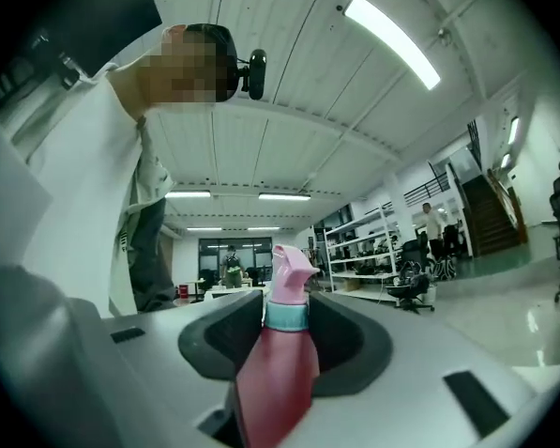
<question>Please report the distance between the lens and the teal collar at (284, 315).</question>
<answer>Measured from the camera, the teal collar at (284, 315) is 8.6 centimeters away.</answer>
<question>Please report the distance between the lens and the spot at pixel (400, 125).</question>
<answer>Measured from the camera, the spot at pixel (400, 125) is 161.4 centimeters away.</answer>
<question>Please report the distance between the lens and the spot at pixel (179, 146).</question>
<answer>Measured from the camera, the spot at pixel (179, 146) is 183.4 centimeters away.</answer>
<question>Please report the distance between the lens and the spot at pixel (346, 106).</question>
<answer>Measured from the camera, the spot at pixel (346, 106) is 142.4 centimeters away.</answer>
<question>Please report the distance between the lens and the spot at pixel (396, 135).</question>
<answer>Measured from the camera, the spot at pixel (396, 135) is 183.3 centimeters away.</answer>
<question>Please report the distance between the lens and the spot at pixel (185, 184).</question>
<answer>Measured from the camera, the spot at pixel (185, 184) is 275.4 centimeters away.</answer>
